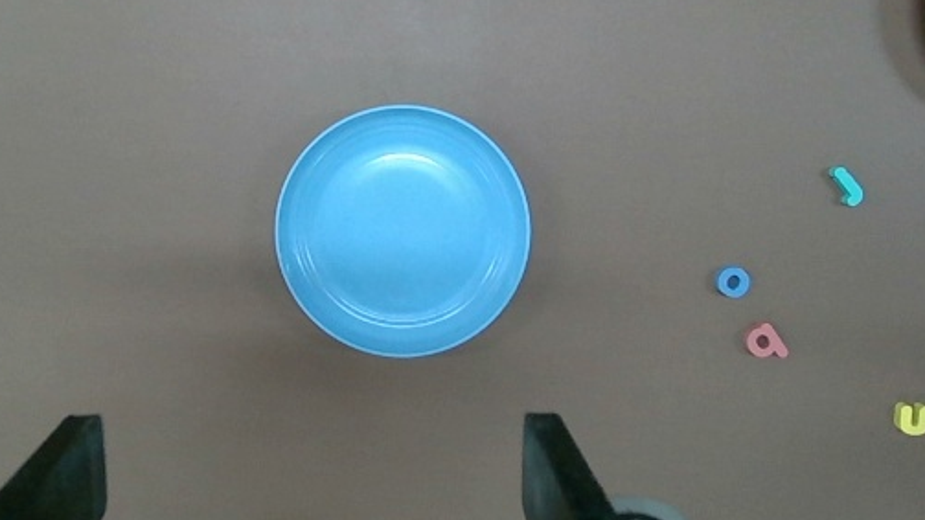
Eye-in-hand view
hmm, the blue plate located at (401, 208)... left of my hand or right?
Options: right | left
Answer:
right
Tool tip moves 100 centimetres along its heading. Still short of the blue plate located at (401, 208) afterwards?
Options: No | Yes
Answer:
No
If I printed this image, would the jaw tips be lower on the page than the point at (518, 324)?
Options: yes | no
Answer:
yes
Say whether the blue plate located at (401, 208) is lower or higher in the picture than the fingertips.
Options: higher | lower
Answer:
higher
